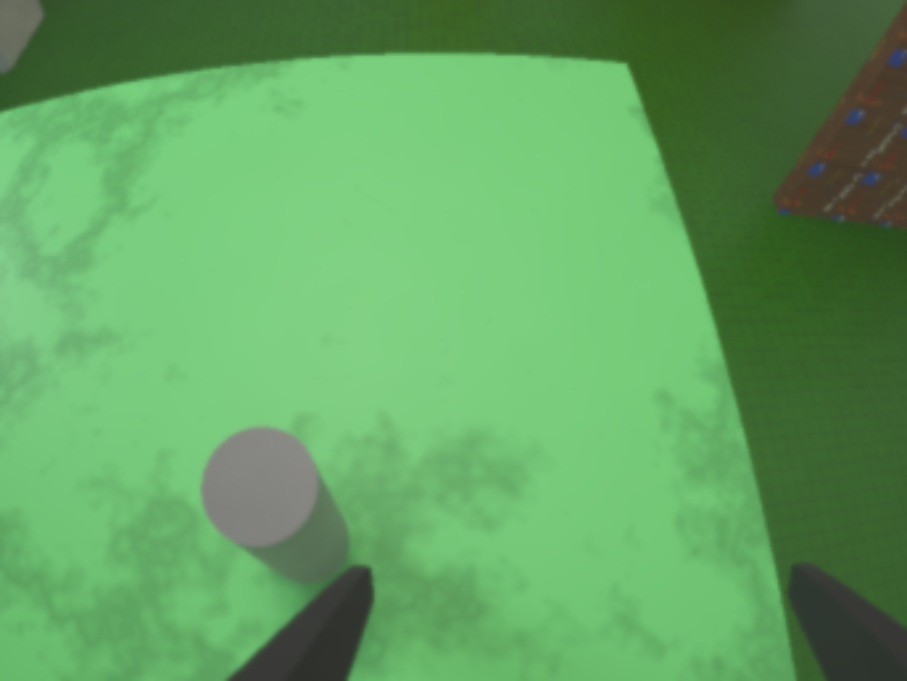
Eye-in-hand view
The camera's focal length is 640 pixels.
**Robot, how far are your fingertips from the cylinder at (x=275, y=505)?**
84 mm

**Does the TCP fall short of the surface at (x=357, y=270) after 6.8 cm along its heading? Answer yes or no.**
yes

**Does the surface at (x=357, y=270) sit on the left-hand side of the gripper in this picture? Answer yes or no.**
yes

